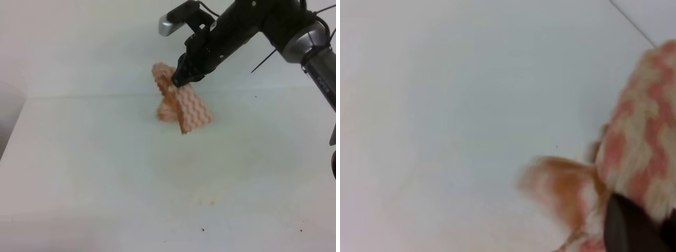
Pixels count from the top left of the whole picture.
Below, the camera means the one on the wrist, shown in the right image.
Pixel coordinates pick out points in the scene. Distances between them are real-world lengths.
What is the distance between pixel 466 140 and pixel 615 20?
20.1 cm

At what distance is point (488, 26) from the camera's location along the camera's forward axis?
1.167ft

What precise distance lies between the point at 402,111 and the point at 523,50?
0.14 metres

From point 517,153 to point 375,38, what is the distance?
0.686 feet

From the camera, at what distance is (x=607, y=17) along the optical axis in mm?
342

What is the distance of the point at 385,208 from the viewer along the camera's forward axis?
12.49 inches

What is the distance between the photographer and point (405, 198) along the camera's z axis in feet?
1.04

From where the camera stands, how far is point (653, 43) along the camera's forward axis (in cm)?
32.6

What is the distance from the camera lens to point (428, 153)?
32.7cm

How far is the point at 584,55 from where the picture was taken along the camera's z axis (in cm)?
33.5

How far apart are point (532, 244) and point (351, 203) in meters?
0.18

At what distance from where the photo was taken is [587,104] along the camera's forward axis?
0.32m

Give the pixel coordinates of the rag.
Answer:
(647, 131)

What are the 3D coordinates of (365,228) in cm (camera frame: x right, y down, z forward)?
(-13.3, 9.2, 31.4)

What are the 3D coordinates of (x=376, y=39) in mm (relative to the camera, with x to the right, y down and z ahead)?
(-142, -109, 366)
